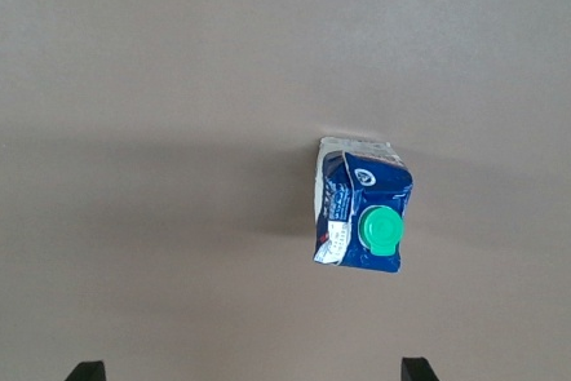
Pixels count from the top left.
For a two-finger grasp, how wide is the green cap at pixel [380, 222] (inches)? 1.2
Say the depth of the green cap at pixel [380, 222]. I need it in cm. 36.2
